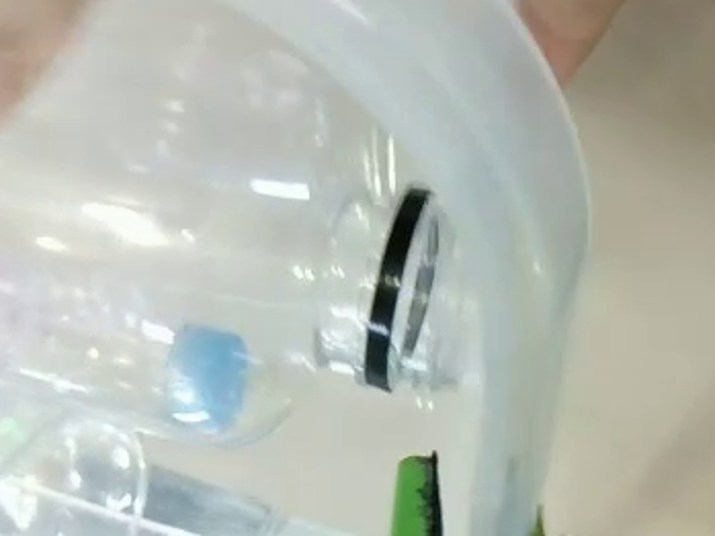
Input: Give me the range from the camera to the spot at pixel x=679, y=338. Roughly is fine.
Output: 31cm
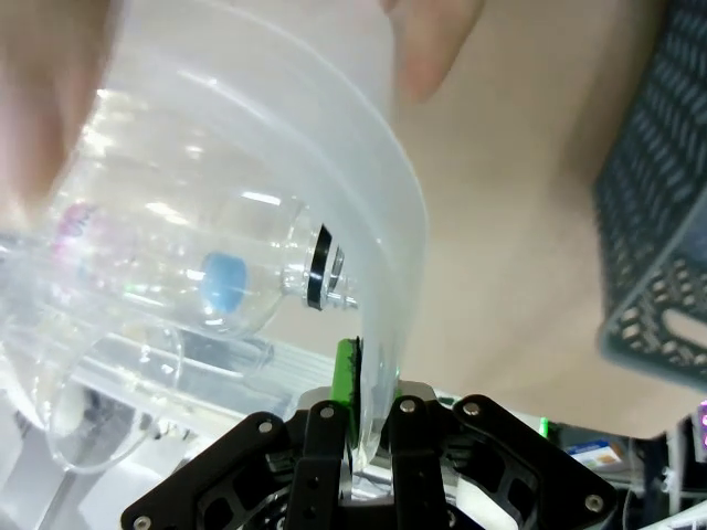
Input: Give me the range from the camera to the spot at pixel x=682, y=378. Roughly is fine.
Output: 18cm
